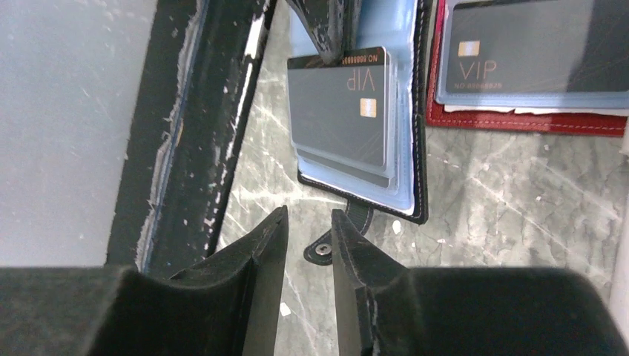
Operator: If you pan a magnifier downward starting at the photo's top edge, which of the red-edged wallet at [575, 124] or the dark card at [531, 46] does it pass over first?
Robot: the dark card
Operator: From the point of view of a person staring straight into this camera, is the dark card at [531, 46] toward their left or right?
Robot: left
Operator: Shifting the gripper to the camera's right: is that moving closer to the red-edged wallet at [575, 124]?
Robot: yes
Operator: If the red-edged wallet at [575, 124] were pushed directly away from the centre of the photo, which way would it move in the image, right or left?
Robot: right
